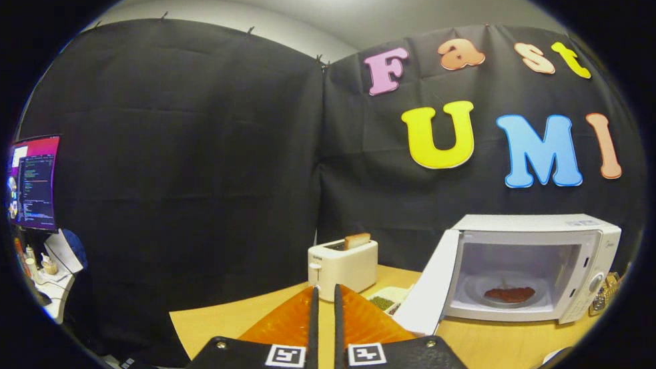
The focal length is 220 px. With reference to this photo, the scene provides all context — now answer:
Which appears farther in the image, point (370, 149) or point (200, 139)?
point (370, 149)

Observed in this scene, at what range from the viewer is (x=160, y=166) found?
61.9 centimetres

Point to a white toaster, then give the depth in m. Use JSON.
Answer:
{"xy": [342, 265], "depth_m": 0.475}

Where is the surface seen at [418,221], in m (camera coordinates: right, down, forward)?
(0.344, 0.158, 0.773)

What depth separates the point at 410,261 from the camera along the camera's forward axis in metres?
0.761

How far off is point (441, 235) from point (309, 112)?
90.3cm

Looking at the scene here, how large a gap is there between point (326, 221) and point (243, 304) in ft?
2.095

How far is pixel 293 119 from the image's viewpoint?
101.6cm

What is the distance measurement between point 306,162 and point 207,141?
471mm

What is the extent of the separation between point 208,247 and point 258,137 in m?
0.558

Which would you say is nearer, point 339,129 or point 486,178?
point 486,178

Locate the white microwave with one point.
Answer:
[534, 265]

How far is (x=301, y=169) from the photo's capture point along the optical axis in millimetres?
1010

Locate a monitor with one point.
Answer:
[35,183]

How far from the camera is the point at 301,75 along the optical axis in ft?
3.600

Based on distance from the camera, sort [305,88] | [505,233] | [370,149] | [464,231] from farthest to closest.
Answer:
[305,88] → [370,149] → [464,231] → [505,233]

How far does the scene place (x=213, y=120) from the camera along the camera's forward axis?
2.517ft

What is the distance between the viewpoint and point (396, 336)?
0.072 metres

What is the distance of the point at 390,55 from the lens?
959 millimetres

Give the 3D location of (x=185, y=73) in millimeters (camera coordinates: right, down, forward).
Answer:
(-606, -572, 674)

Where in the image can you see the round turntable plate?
(481,287)

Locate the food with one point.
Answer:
(509,293)
